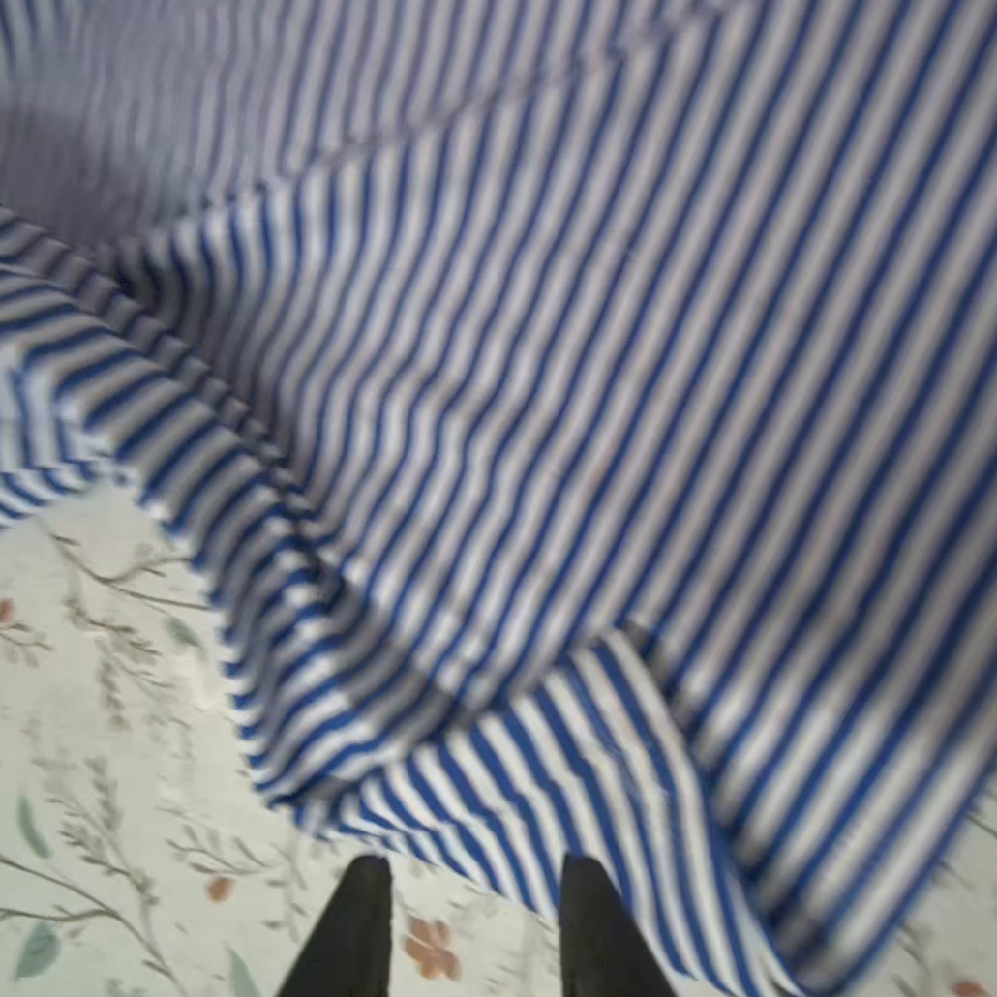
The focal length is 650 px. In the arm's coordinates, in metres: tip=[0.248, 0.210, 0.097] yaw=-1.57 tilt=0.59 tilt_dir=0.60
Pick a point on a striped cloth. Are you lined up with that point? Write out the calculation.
Striped cloth: pixel (633, 331)
Where the gripper would land: (586, 739)
Gap right in the picture ≈ 0.012 m
Gap up in the picture ≈ 0.100 m
Picture right, in the arm's axes = (cos(yaw), sin(yaw)) = (cos(-1.57), sin(-1.57)) = (0.001, -1.000)
Picture up, in the arm's axes = (-sin(yaw), cos(yaw)) = (1.000, 0.001)
Move = gap right · picture right + gap up · picture up = 0.012 · (0.001, -1.000) + 0.100 · (1.000, 0.001) = (0.100, -0.012) m
New position = tip + move = (0.248, 0.210) + (0.100, -0.012) = (0.348, 0.198) m
Distance to move = √(0.100² + (-0.012)²) = 0.101 m
Lined up (within 0.02 m)? 0.101 ≥ 0.02, so no
